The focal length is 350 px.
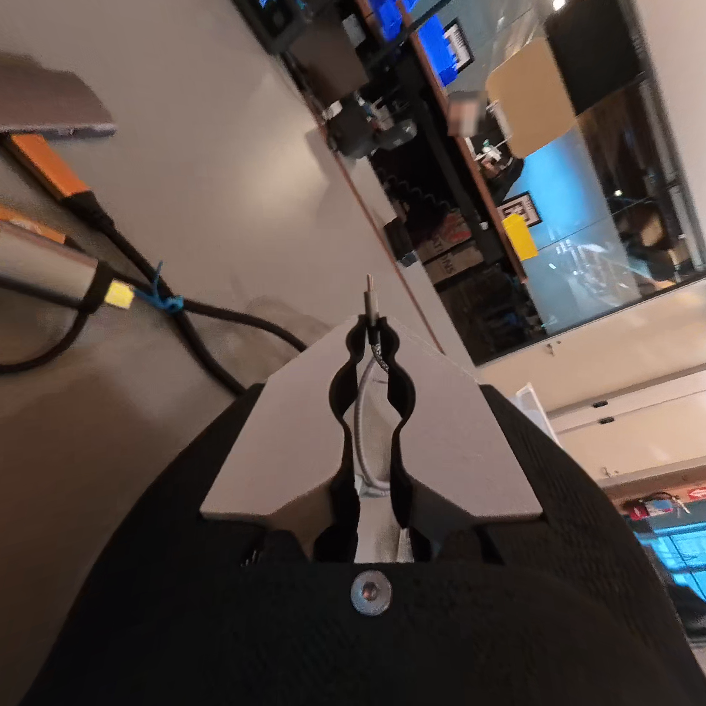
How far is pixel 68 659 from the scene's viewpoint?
50mm

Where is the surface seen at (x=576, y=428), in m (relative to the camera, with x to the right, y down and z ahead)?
(2.740, 0.917, 4.095)

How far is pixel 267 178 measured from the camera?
25.9cm

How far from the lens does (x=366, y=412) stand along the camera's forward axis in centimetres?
24.5

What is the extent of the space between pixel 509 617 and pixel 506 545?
0.01 m

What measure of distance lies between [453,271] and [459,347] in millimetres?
3598

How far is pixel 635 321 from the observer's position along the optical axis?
3455mm

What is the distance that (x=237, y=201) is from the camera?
0.22 metres

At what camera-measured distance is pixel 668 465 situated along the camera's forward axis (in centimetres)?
396.5

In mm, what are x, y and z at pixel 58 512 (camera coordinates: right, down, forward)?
(-75, 41, 95)

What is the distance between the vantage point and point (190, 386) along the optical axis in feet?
0.46

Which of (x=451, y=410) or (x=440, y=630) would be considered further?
(x=451, y=410)

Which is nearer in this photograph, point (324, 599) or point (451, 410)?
point (324, 599)

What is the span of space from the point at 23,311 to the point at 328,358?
8.7 cm

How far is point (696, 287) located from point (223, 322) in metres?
4.57

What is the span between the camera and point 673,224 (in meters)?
3.06

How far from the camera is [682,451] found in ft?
12.60

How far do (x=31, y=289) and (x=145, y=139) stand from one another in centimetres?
11.3

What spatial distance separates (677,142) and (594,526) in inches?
166.39

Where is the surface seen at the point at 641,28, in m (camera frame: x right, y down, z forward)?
(2.258, -2.525, 2.549)
